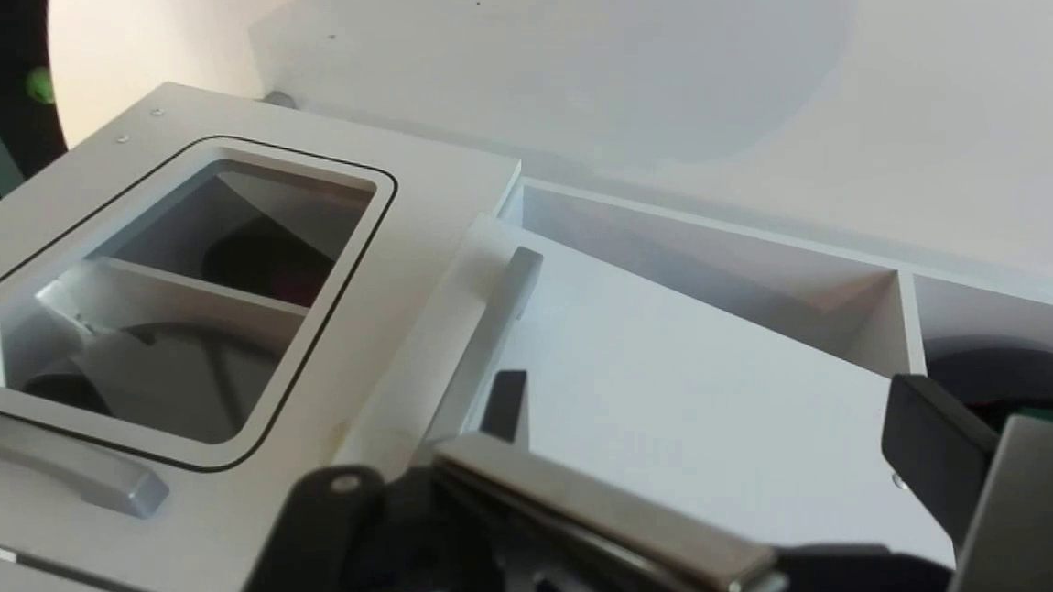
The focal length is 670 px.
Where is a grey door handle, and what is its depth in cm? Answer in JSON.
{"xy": [113, 483], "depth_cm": 24.1}
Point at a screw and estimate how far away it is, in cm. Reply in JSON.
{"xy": [345, 483], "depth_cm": 10.1}
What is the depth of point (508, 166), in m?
0.425
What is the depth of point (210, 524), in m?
0.253
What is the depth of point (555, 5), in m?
0.417
